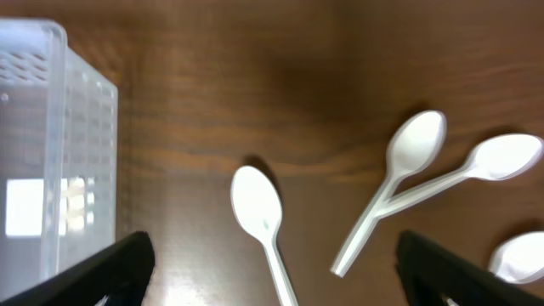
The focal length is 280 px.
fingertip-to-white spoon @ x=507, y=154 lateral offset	Right: 0.22 meters.
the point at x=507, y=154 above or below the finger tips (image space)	Above.
